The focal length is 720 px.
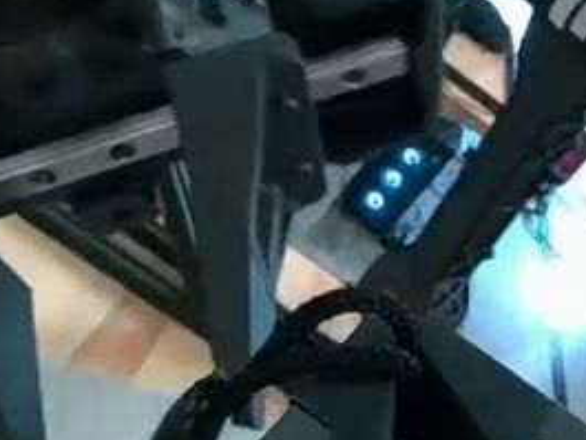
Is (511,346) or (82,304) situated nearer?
(82,304)

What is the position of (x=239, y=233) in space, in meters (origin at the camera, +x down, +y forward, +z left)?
(0.003, 0.145, 0.010)

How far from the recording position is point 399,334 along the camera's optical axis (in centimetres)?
9.5

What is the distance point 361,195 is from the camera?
2884 millimetres

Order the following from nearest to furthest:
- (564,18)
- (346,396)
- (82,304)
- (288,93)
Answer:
(346,396)
(288,93)
(564,18)
(82,304)

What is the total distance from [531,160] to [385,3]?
32.4cm

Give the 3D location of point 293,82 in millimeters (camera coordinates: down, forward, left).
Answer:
(-31, 165, 0)

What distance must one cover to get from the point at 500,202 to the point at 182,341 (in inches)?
10.98

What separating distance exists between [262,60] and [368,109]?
48 mm

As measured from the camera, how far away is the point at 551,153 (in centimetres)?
45.1

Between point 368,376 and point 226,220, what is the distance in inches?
2.80

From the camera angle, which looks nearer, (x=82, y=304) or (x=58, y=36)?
(x=58, y=36)

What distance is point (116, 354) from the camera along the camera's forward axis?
0.548 meters

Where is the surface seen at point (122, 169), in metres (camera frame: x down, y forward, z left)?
(-0.013, 0.189, 0.043)

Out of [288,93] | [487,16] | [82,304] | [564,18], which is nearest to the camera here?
[288,93]

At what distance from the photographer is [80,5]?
0.172 meters

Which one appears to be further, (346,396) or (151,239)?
(151,239)

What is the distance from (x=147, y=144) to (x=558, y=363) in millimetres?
3108

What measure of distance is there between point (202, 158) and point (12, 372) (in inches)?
2.31

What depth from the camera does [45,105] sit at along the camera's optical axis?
0.176m

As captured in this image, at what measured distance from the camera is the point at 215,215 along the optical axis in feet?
0.481

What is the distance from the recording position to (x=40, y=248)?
579 mm

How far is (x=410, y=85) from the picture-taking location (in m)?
0.192
